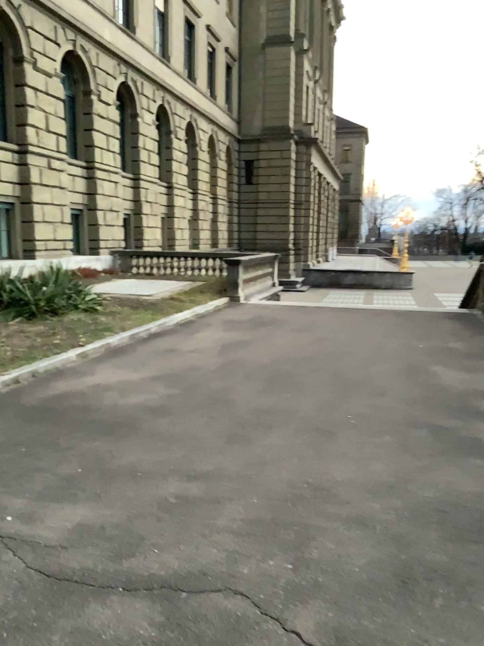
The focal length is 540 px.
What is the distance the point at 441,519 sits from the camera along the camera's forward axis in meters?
3.09

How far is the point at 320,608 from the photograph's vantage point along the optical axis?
7.58 feet

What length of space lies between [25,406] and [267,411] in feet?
7.09

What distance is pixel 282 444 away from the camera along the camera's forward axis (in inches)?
163

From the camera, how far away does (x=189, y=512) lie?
3.04 m

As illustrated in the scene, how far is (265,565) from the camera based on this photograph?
2.59m

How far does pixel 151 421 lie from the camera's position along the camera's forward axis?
4.46 m

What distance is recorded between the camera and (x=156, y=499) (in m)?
3.17

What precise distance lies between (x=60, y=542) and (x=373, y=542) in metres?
1.61

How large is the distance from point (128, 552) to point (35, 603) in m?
0.50

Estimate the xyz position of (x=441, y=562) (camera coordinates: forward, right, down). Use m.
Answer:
(2.68, 1.00, 1.23)

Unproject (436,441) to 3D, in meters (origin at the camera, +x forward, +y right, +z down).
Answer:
(4.28, 1.55, 1.00)

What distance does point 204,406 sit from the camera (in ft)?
16.1

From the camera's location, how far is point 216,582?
8.03 feet

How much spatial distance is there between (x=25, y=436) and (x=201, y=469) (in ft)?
4.76

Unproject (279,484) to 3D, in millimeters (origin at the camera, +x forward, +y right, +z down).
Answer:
(3451, 250, 1083)
